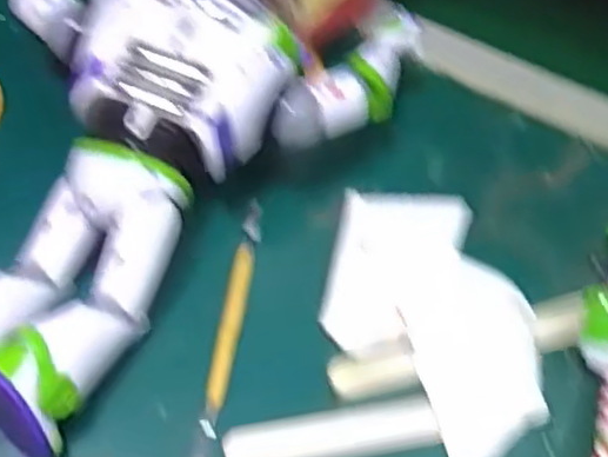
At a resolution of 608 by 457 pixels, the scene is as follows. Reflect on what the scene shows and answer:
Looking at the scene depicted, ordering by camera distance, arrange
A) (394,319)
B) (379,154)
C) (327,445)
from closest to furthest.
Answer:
1. (327,445)
2. (394,319)
3. (379,154)

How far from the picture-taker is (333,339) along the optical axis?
0.454 metres

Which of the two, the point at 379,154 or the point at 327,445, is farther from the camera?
the point at 379,154

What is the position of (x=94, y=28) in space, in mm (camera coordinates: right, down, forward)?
(-118, -112, 438)

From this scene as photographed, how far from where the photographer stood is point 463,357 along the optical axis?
464 millimetres

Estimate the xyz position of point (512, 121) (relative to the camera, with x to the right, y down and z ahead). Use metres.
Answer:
(0.142, -0.073, 0.558)

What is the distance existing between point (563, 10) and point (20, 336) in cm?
90.3

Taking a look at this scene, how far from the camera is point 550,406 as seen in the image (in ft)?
1.492

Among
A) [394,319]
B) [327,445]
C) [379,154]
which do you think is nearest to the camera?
[327,445]

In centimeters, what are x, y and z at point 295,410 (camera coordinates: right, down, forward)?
(-0.5, 9.7, 43.1)

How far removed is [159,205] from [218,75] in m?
0.079

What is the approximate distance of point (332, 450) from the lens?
1.382ft

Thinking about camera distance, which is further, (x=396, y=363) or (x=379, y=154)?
(x=379, y=154)

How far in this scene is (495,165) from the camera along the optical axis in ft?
1.750

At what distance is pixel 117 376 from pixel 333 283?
13.6 centimetres

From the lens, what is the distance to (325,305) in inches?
18.34

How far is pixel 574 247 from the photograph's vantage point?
507mm

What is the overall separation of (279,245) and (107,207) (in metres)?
0.118

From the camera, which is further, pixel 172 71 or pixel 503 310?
pixel 503 310

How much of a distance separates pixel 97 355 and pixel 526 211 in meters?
0.281

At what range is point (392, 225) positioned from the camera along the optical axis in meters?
0.503

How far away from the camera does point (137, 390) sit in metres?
0.422

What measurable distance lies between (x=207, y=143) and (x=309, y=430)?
16.3 cm
